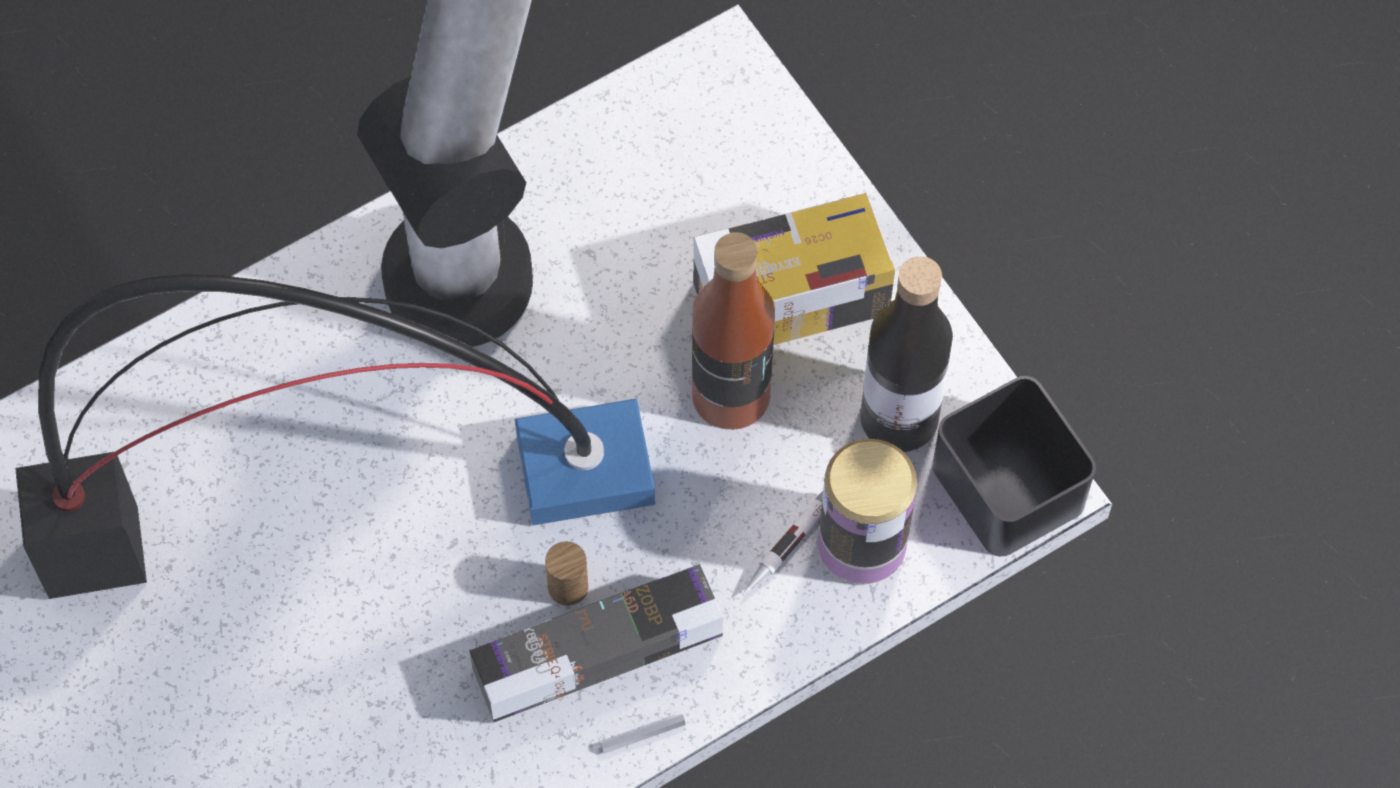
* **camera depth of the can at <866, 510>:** 222 cm.
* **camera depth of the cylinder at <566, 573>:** 228 cm.
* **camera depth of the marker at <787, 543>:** 233 cm.
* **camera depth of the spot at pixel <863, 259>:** 236 cm.
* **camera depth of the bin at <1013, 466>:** 237 cm.
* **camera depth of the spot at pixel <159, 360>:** 241 cm.
